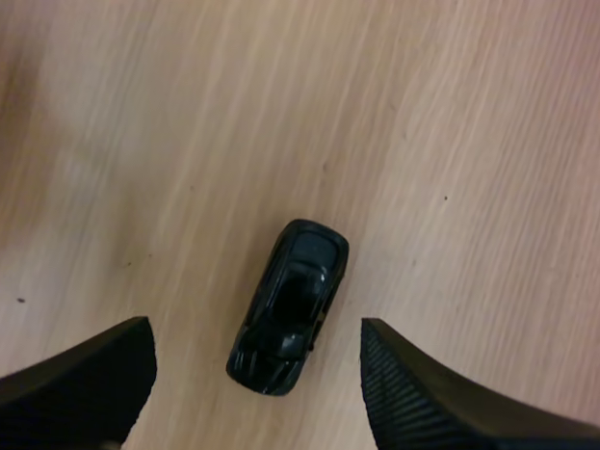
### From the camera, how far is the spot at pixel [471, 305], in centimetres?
15.8 cm

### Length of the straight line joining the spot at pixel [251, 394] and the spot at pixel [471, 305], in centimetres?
10.0 cm

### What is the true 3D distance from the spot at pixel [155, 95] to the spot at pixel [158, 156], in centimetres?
2.4 cm

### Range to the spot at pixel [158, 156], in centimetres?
14.8 cm

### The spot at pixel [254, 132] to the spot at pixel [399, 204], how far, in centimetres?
6.6 cm

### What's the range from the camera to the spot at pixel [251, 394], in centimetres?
15.1 cm

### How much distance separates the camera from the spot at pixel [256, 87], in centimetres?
15.1 cm

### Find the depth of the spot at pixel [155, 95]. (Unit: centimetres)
14.8 cm

